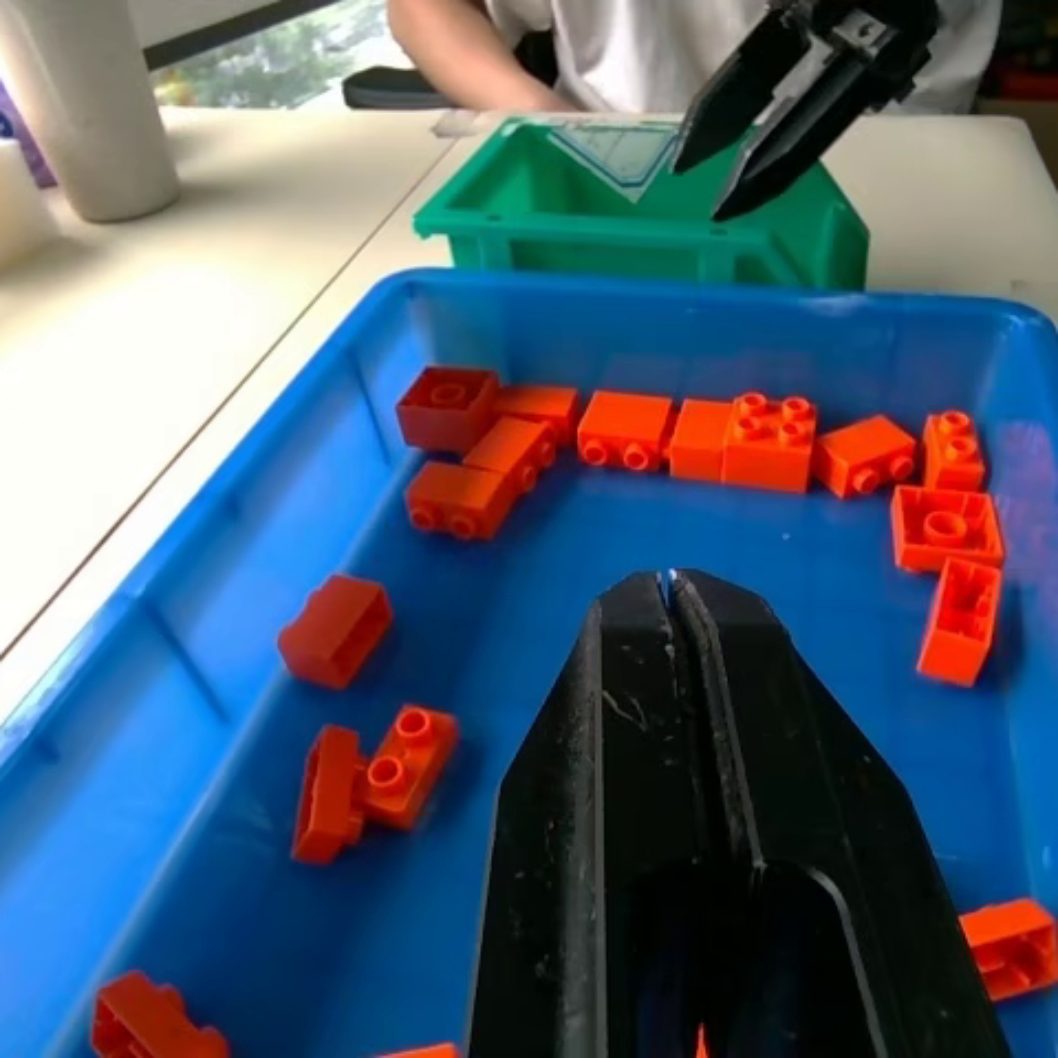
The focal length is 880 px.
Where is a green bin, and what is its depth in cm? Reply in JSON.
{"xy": [554, 197], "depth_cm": 41.8}
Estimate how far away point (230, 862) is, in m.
0.21
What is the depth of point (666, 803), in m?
0.06
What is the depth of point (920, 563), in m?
0.26
